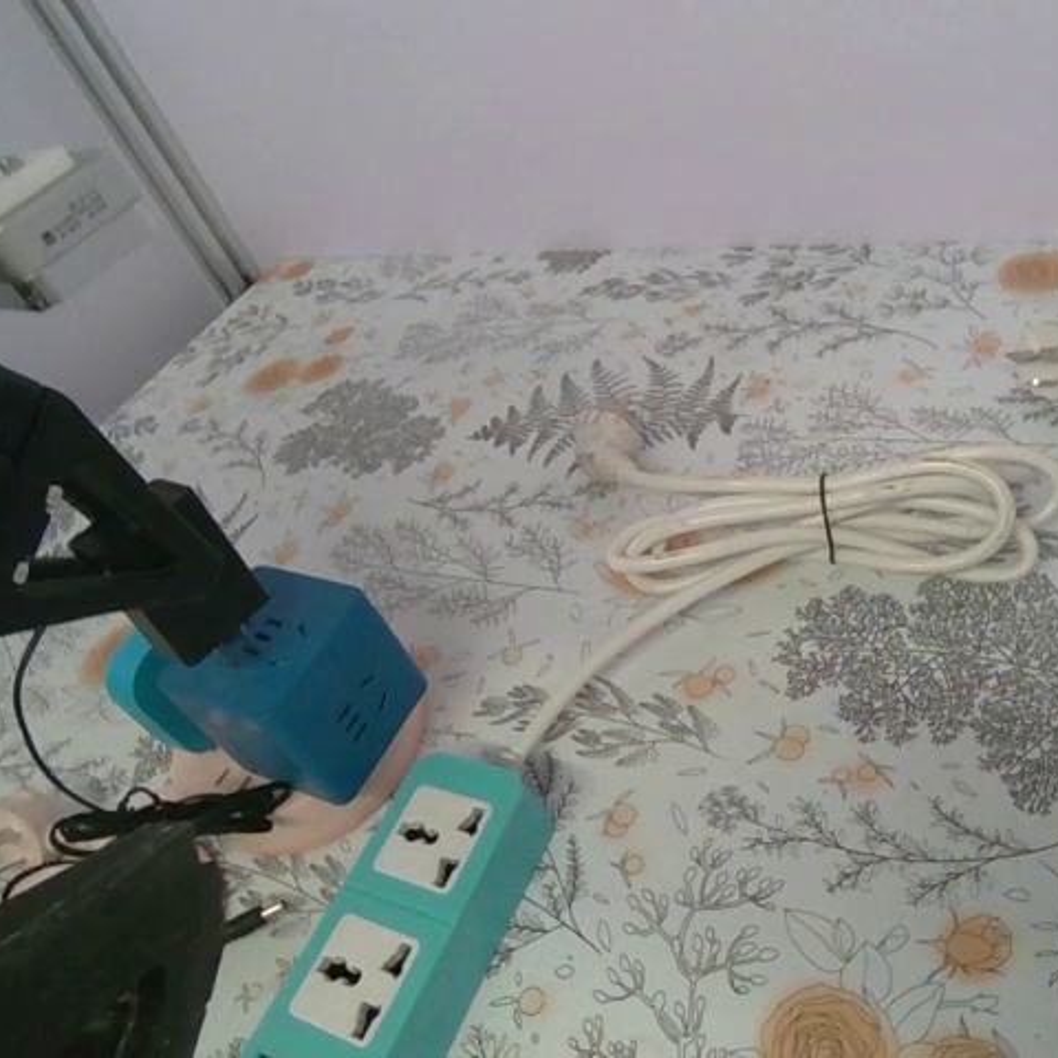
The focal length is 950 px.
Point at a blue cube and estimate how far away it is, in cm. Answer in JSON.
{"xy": [318, 697], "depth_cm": 32.4}
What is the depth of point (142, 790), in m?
0.414
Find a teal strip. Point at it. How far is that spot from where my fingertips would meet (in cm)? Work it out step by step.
Where the fingertips would meet: at (669, 874), depth: about 9.5 cm
Teal strip: at (417, 884), depth: about 31.5 cm
Forward = object depth - fingertip depth = 31.5 - 9.5 = 22.0 cm
Right of the fingertips: about -8.0 cm
Down from the fingertips: about 8.2 cm
Total distance = sqrt(forward^2 + right^2 + down^2) = sqrt(22.0^2 + (-8.0)^2 + 8.2^2) = 24.8 cm
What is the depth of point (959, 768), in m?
0.326
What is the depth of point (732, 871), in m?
0.321
